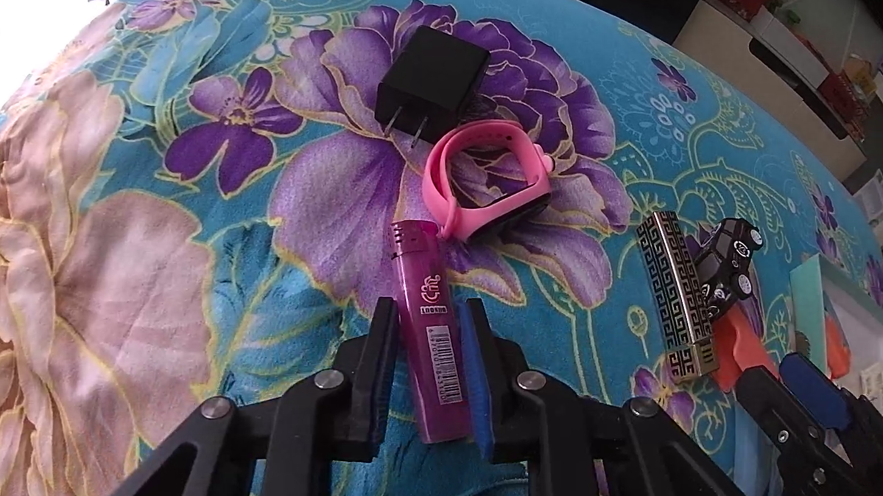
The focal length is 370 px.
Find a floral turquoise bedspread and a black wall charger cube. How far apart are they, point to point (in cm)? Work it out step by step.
Floral turquoise bedspread: pixel (162, 230), depth ≈ 12.3 cm
Black wall charger cube: pixel (426, 90), depth ≈ 15.5 cm
Offset across the image ≈ 12.2 cm
Depth offset = 15.5 - 12.3 = 3.2 cm
Total distance = sqrt(offset across the image^2 + depth offset^2) = sqrt(12.2^2 + 3.2^2) = 12.6 cm
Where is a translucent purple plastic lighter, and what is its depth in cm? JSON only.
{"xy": [430, 327], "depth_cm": 11.6}
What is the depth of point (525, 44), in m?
0.229
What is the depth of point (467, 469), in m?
0.101
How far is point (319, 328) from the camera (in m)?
0.119
